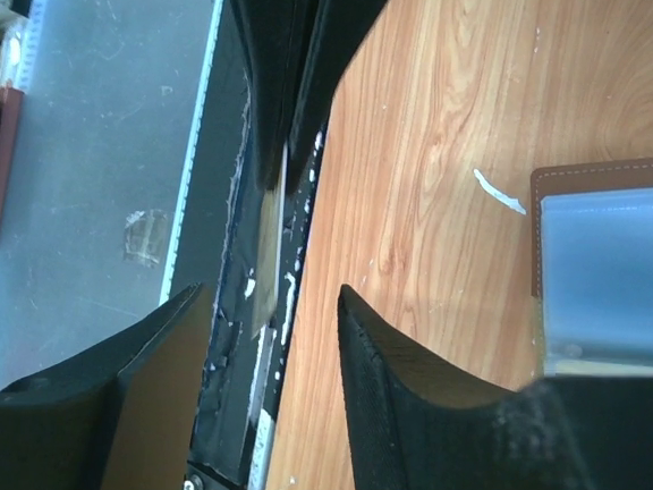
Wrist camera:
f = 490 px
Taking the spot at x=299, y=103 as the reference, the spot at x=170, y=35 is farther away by 30.8 cm.
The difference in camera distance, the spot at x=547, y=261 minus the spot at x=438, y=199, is -4.7 cm.
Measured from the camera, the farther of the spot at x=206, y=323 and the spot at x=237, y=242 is the spot at x=237, y=242.
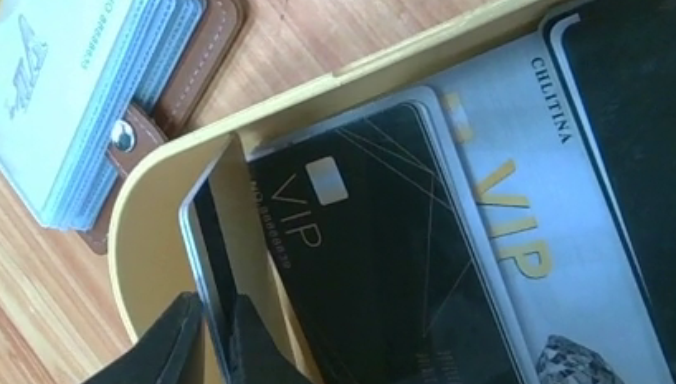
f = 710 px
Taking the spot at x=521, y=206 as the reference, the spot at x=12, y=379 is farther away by 13.3 cm.
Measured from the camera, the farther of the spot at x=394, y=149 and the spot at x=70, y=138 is the spot at x=70, y=138.
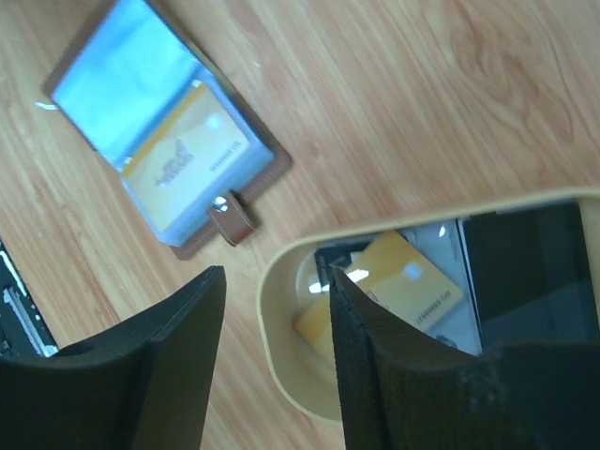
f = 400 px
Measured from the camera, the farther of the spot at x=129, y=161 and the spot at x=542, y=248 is the spot at x=129, y=161.
